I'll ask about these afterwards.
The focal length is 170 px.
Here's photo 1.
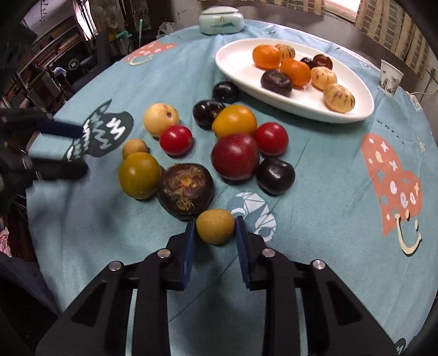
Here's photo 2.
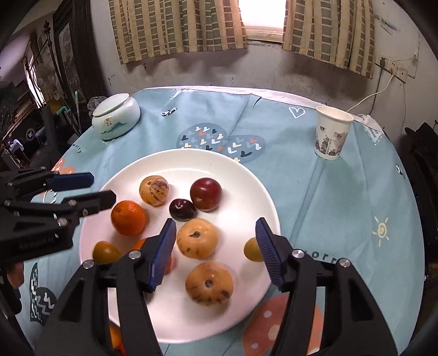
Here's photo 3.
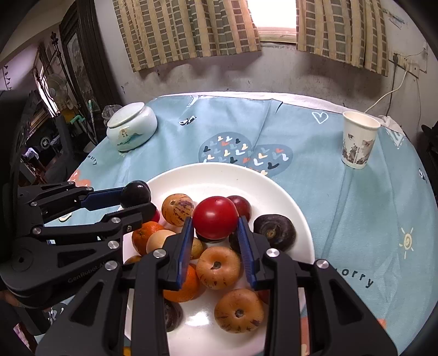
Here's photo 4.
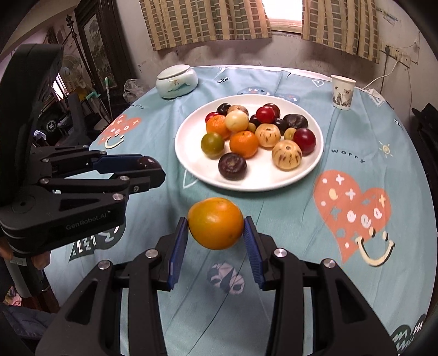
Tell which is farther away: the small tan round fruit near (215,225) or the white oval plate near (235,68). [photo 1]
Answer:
I think the white oval plate.
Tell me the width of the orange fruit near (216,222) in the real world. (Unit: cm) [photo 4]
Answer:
3.8 cm wide.
